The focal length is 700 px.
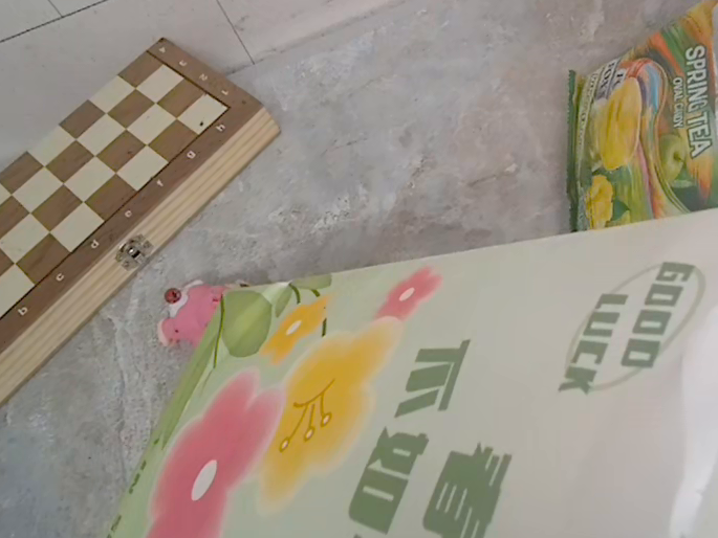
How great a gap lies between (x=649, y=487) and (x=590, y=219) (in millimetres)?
302

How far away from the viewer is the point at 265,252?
476 millimetres

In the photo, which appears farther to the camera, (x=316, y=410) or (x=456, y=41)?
(x=456, y=41)

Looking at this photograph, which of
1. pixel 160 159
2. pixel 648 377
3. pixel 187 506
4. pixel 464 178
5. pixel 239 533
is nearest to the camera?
pixel 648 377

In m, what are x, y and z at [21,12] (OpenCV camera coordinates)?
(-0.220, -0.166, 0.538)

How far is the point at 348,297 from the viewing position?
241 millimetres

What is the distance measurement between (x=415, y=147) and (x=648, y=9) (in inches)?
7.66

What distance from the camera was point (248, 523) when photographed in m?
0.20

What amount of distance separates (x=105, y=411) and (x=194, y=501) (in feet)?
0.81

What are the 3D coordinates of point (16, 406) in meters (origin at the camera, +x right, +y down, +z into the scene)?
(-0.193, 0.074, 0.482)

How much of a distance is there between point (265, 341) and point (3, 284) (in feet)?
0.94

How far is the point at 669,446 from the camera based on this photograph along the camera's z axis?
10.8 cm

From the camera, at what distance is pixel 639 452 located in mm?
112

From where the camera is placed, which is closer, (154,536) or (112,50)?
(154,536)

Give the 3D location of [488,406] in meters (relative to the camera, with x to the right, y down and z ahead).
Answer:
(0.028, 0.028, 0.149)

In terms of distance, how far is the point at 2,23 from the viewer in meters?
0.54

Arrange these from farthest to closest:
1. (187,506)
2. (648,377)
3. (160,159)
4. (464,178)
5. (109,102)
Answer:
(109,102), (160,159), (464,178), (187,506), (648,377)

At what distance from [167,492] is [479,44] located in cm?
36.6

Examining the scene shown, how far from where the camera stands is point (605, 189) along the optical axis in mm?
383

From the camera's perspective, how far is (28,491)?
1.475ft

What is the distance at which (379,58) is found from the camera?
1.732ft

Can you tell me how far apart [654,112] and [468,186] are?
0.416 feet
